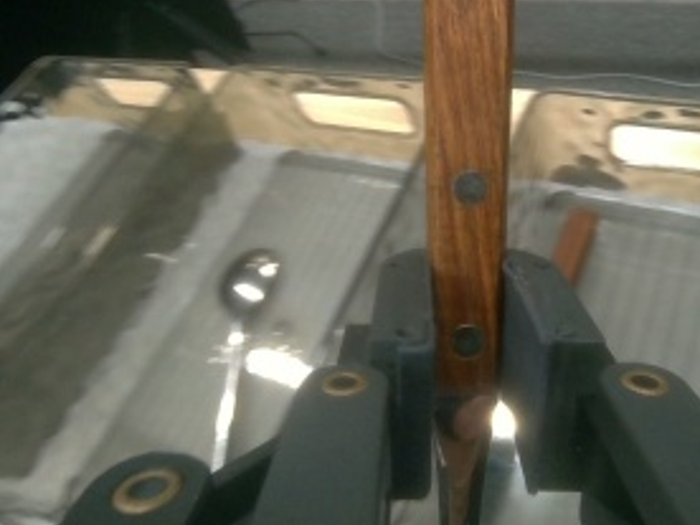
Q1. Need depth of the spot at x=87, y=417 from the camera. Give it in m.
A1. 0.336m

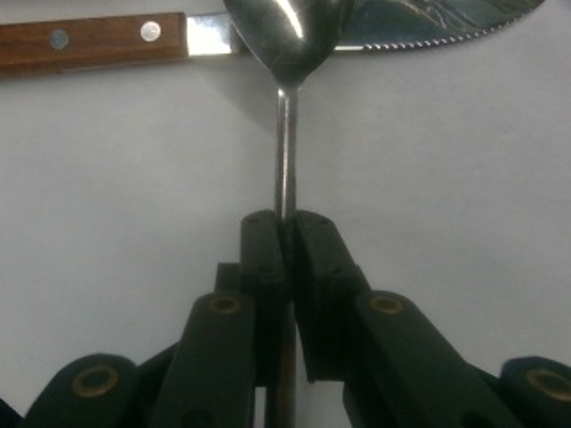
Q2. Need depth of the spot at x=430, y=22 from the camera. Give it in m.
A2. 0.120m

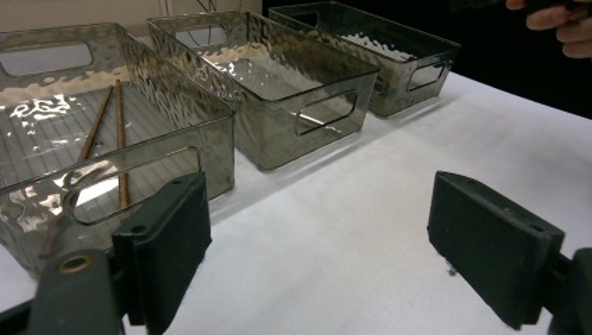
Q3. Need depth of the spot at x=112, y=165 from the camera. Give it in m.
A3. 0.177m

